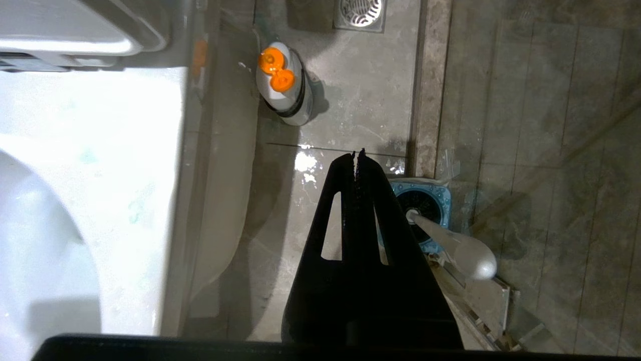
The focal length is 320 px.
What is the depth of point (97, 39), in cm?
18.5
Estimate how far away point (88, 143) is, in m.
0.241
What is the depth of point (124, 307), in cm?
25.5
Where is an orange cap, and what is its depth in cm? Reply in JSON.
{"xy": [272, 58], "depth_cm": 37.8}
